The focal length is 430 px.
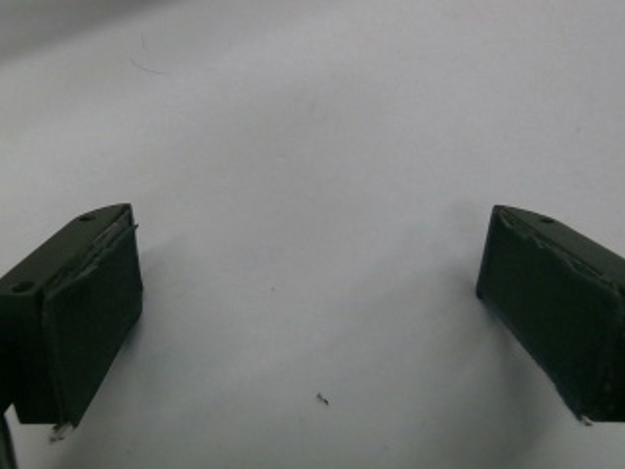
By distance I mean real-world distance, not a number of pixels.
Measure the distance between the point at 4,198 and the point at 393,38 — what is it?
129mm

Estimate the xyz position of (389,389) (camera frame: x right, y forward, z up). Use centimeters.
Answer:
(1.7, 9.7, -3.5)

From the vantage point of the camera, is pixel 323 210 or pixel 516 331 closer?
pixel 516 331

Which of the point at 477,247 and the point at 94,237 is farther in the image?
the point at 477,247

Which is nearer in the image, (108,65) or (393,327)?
(393,327)

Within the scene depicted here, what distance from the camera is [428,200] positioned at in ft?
0.389

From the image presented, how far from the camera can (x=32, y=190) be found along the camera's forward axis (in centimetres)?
11.0

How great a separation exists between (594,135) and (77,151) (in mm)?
153

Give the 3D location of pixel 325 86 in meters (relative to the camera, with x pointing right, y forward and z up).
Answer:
(0.004, 0.133, 0.046)

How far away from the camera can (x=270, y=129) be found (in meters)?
0.124

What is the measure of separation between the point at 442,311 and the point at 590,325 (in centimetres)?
4.2

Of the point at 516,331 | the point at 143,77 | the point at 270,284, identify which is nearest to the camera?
the point at 516,331

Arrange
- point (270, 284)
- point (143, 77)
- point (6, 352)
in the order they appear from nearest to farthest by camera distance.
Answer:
1. point (6, 352)
2. point (270, 284)
3. point (143, 77)

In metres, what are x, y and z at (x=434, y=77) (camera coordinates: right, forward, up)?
(0.039, 0.138, 0.050)

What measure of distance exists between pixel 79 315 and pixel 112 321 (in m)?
0.013

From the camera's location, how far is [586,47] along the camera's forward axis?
0.488ft

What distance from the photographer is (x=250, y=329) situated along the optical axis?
0.326ft

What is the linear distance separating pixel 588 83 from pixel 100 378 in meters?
0.162

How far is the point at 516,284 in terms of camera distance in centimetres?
8.1

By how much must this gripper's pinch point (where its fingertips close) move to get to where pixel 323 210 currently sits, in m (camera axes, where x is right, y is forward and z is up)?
(0.001, 0.003, 0.009)

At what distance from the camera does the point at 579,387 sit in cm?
6.8

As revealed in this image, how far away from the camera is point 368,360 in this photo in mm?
99

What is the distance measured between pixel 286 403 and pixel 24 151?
10.0 cm

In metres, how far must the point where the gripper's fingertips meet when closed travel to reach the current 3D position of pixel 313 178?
0.019

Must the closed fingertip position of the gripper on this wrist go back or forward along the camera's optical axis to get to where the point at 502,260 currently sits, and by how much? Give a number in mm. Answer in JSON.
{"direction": "back", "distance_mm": 27}

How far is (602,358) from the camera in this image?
63 millimetres

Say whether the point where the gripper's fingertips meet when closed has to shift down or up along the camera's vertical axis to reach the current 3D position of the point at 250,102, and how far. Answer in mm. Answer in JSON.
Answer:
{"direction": "up", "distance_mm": 42}
